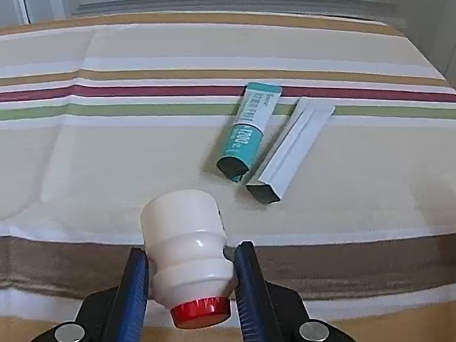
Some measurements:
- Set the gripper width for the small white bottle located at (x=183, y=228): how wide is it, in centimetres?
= 2.1
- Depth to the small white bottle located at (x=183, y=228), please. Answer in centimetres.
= 11.1
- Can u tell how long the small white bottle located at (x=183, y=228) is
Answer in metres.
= 0.041
